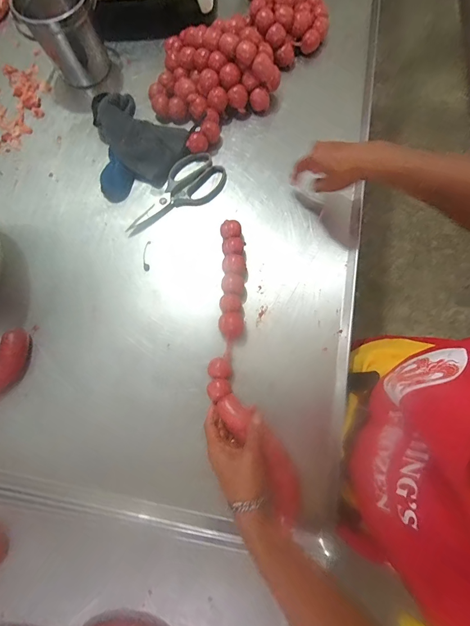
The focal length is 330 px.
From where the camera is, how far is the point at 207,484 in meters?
0.474

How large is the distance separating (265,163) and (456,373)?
19.23 inches

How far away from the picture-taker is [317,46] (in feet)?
2.096

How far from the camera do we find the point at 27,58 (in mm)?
692

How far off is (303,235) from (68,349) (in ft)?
1.437

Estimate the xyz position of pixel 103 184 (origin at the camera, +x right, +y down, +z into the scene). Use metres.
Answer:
(-0.240, -0.235, 0.600)

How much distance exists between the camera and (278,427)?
0.499 m

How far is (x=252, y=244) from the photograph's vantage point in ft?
1.860

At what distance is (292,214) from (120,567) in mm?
606

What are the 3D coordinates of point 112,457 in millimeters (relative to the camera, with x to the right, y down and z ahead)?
(-184, 217, 496)

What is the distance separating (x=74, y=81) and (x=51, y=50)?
58mm

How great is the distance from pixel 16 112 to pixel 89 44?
19.7cm

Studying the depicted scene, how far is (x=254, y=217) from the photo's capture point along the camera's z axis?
1.914 feet

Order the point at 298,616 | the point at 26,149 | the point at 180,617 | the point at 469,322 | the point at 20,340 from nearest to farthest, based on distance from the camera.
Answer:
the point at 298,616
the point at 180,617
the point at 20,340
the point at 26,149
the point at 469,322

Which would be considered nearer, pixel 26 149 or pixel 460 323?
pixel 26 149

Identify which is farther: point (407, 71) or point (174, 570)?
point (407, 71)

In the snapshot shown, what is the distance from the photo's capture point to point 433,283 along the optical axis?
1.381 metres

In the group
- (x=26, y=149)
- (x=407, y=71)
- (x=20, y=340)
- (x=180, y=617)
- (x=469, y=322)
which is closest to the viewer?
(x=180, y=617)

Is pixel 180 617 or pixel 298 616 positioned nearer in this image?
pixel 298 616

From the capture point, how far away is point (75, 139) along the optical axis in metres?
0.641

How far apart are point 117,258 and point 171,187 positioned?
0.160 m

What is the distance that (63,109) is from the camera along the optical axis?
25.73 inches

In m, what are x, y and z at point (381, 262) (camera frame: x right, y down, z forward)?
(0.624, -0.215, 1.404)
